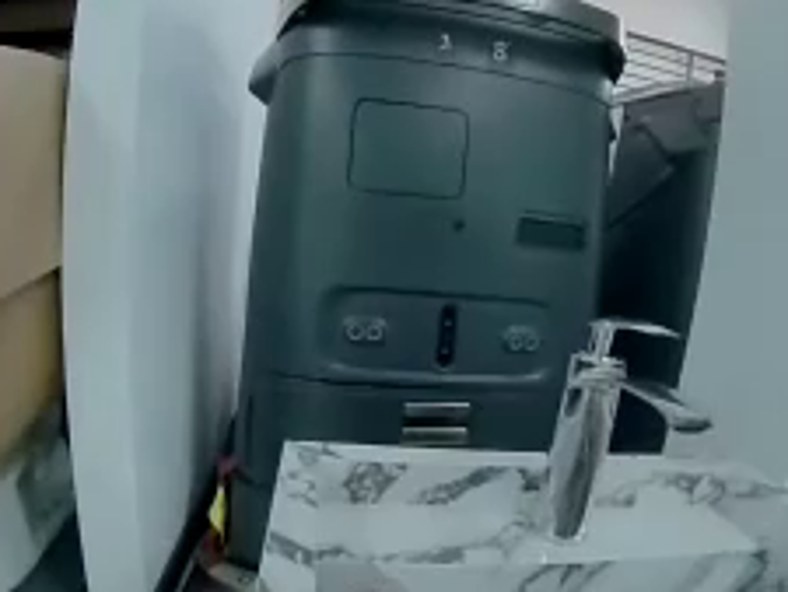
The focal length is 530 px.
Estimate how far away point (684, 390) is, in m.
0.715
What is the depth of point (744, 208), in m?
0.603
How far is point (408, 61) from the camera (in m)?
0.660
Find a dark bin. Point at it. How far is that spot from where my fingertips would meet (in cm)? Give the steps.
Where the fingertips would meet: at (425, 589), depth ≈ 11.0 cm
Dark bin: at (429, 215), depth ≈ 71.0 cm
Forward = object depth - fingertip depth = 71.0 - 11.0 = 60.0 cm
Right of the fingertips ≈ 4.7 cm
Down from the fingertips ≈ -23.4 cm
Distance = √(forward² + right² + down²) = √(60.0² + 4.7² + (-23.4)²) = 64.6 cm
